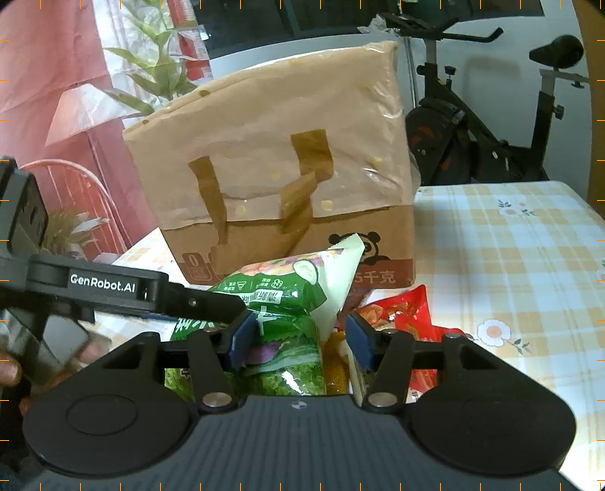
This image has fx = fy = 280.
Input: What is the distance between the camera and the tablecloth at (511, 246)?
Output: ~25.3 centimeters
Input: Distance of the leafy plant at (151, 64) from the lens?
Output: ~58.5 centimeters
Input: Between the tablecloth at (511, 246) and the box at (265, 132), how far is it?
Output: ~28.4 centimeters
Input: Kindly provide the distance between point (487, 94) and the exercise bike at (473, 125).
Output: ~28.9 centimeters
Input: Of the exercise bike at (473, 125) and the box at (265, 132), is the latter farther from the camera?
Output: no
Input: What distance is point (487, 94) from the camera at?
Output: ~97.7 centimeters
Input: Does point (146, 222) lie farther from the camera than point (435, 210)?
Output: yes
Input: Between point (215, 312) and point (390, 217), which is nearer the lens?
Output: point (215, 312)
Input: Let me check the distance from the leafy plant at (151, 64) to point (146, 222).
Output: ~45.7 centimeters
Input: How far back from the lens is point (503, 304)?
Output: ~19.5 centimeters
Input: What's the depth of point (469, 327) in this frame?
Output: ~19.2 centimeters
